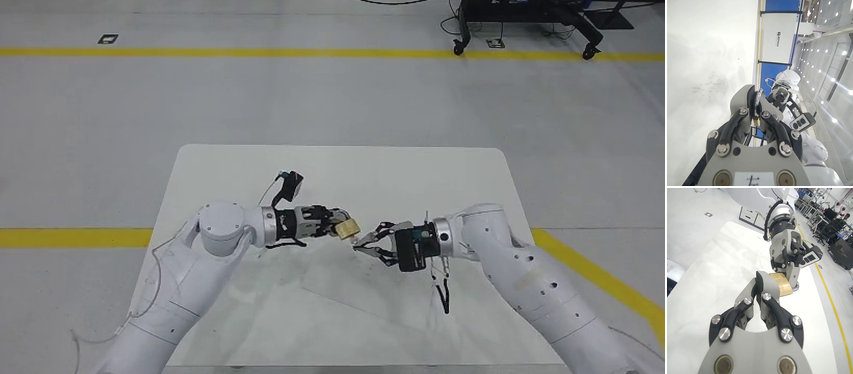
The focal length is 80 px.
* **more distant of the point at (830, 341) / the point at (833, 200):** point at (833, 200)
* **the point at (698, 357) depth value (centimetres):** 16.7
* **the point at (816, 361) distance from viewpoint (centimetres):** 27.3
* **the point at (681, 357) range from camera (centimetres):** 15.4
* **sensor-to-point at (723, 254) distance (centimetres):** 35.0
* **the point at (794, 306) distance from lens (centimetres):** 35.7
* **spatial distance the point at (816, 361) to the point at (681, 357) (centimetres):** 39.4
